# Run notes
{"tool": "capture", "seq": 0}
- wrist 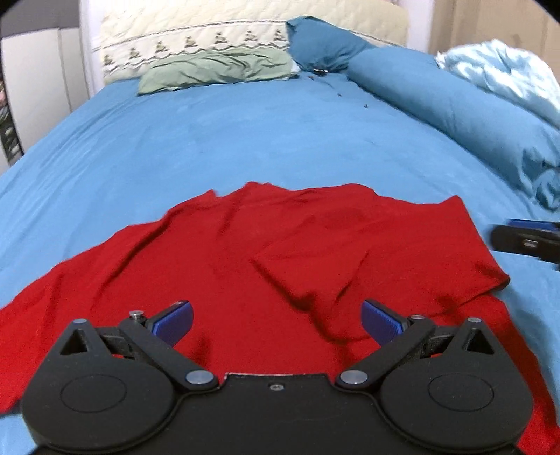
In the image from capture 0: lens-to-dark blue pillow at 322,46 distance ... 101.2 cm.
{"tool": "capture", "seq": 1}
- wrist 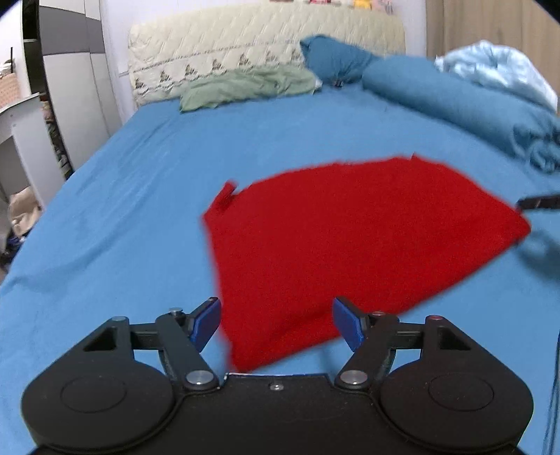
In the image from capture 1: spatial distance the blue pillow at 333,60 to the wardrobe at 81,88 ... 135.0 cm.
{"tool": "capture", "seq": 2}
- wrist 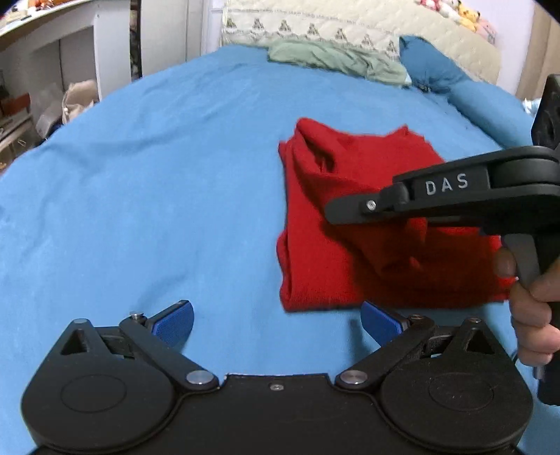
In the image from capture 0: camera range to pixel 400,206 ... 30.5 cm.
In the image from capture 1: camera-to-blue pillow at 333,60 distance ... 118.2 cm.
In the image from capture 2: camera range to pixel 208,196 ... 22.2 cm.
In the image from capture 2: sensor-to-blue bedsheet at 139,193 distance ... 21.3 cm.
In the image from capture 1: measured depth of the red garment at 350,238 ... 28.9 cm.
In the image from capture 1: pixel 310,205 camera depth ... 34.8 cm.
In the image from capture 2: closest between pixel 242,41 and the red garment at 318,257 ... The red garment at 318,257.
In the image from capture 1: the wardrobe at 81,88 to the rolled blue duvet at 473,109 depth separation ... 28.0 cm.
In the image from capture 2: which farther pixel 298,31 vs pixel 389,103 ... Pixel 298,31.
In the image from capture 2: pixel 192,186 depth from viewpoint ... 23.0 cm.
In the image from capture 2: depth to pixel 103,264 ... 15.5 cm.
